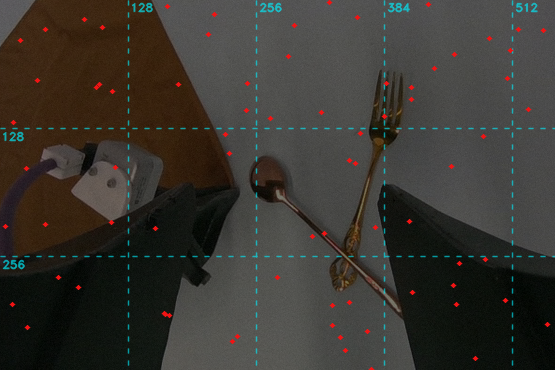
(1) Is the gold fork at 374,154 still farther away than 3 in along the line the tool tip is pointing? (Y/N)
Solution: Y.
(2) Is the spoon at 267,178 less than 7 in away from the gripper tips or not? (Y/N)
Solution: N.
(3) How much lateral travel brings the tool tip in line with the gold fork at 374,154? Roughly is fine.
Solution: 3 in right.
